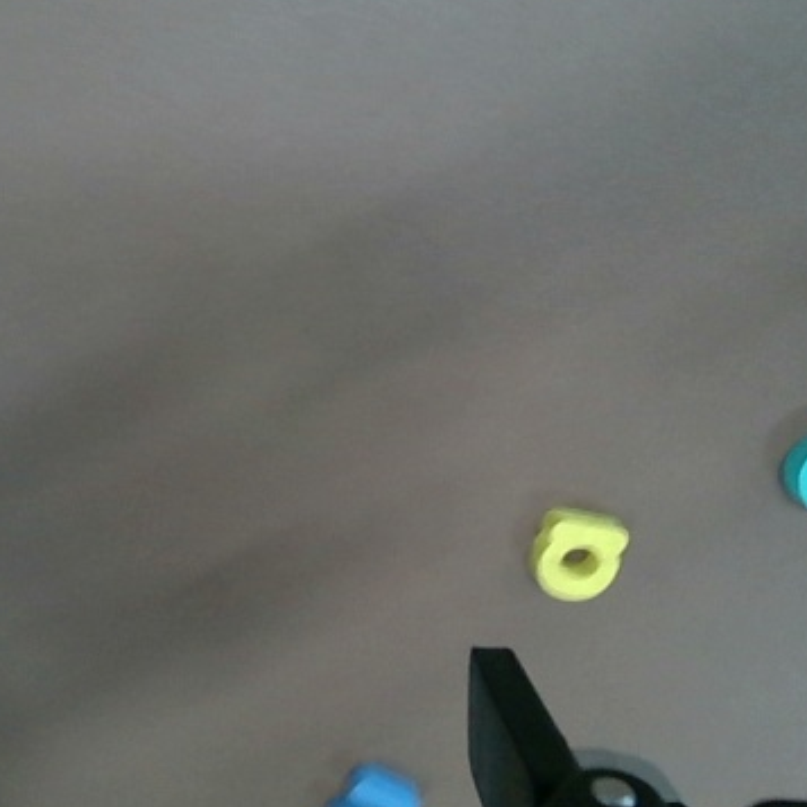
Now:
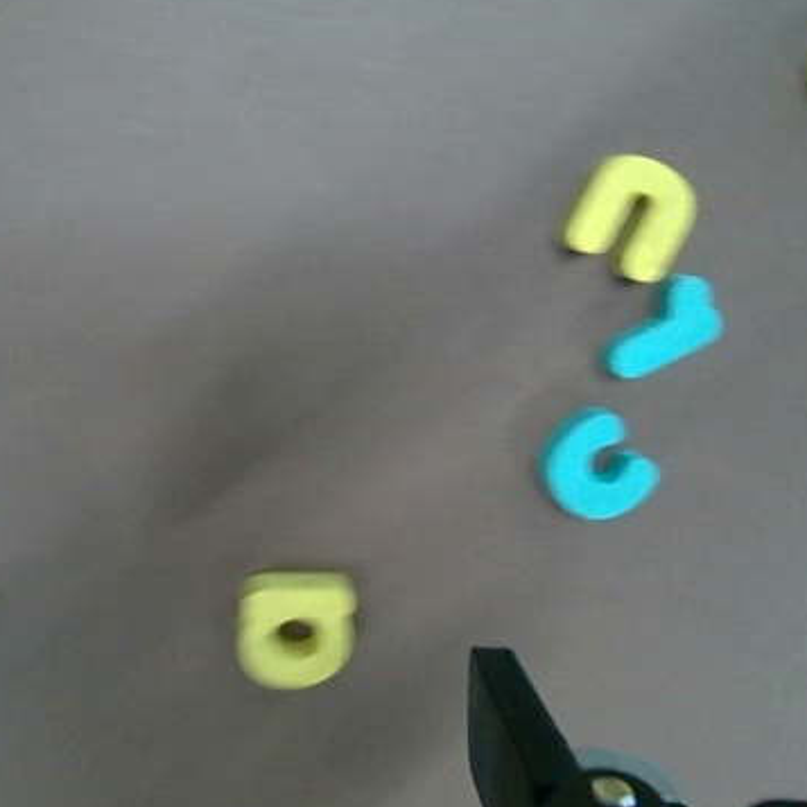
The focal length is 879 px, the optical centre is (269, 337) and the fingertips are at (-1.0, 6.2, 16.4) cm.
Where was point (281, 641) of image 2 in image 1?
[564, 562]
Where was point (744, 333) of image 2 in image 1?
out of view
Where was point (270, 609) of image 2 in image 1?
[565, 536]
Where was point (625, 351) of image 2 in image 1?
out of view
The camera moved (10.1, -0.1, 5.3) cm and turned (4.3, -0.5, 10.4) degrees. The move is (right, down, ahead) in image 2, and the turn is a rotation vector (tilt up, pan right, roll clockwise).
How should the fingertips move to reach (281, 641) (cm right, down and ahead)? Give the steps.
In image 1: (564, 562)
Lens distortion: small
Without the rotation = (564, 562) rotated by (-4.3, 0.5, -10.4) degrees = (621, 575)
Disparity in x = 621 − 281 = 340 px
Pixels from centre = 621 − 269 = 352 px
Depth = (focal length × move right − pixels from centre × move ahead) ÷ disparity = (879 × 10.1 − 352 × 5.3) ÷ 340 = (8877.9 − 1865.6) ÷ 340 = 7012.3 ÷ 340 = 20.6 cm
Right of the camera = (x − centre x) × depth ÷ focal length = (281 − 269) × 20.6 ÷ 879 = 0.3 cm
Down from the camera = (y − centre y) × depth ÷ focal length = (641 − 337) × 20.6 ÷ 879 = 7.1 cm
From the fingertips = (right, down, depth) − fingertips = (0.3, 7.1, 20.6) − (-1.0, 6.2, 16.4) = (1.3, 0.9, 4.2) cm
Between the fingers? no
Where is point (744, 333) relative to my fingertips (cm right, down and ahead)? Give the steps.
In image 1: out of view, so can't triangulate
Depth by eye ≈ 20.4 cm
Right of the camera = (x − centre x) × depth ÷ focal length = (744 − 269) × 20.4 ÷ 879 = 11.0 cm
Down from the camera = (y − centre y) × depth ÷ focal length = (333 − 337) × 20.4 ÷ 879 = -0.1 cm
From the fingertips = (right, down, depth) − fingertips = (11.0, -0.1, 20.4) − (-1.0, 6.2, 16.4) = (12.0, -6.3, 4.0) cm
Between the fingers? no
